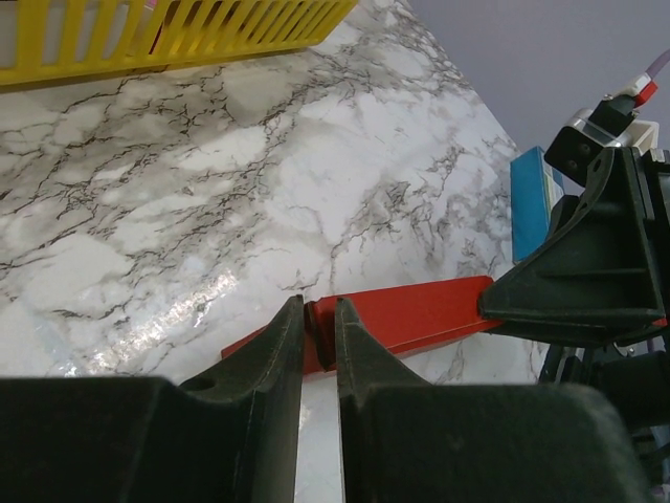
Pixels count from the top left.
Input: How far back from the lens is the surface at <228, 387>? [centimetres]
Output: It's roughly 7.2 centimetres from the lens.
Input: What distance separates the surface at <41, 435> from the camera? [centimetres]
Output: Roughly 3.1 centimetres from the viewpoint.
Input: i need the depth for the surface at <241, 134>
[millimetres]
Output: Looks like 277 millimetres.
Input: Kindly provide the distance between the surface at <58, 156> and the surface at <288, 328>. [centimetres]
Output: approx 16.6 centimetres
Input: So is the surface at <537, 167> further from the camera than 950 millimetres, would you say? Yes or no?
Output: No.
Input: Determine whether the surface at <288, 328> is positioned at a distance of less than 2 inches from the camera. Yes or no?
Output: No.
